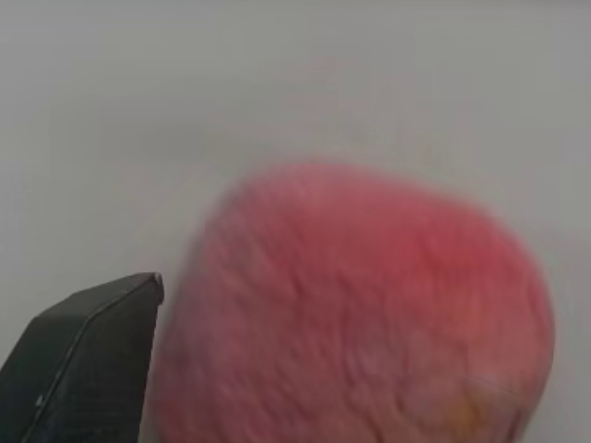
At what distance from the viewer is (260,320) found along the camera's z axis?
8.8cm

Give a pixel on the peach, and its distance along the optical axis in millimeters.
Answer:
(352, 363), 83 millimeters

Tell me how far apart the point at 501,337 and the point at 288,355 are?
2.9 centimetres

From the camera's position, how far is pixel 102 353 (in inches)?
2.99

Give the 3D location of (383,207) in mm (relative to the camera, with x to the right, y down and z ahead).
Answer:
(13, -2, 97)

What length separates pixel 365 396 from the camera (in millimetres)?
81

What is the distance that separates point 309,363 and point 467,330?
0.021 meters

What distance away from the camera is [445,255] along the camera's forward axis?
0.091 m

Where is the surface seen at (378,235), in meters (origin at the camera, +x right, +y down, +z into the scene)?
(0.012, 0.002, 0.092)

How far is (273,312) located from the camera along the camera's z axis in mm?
88

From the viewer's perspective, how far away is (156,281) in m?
0.085

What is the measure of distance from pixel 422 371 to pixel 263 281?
0.025 m

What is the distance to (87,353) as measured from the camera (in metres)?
0.072

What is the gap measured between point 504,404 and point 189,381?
0.042 metres

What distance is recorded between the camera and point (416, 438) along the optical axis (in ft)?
0.265
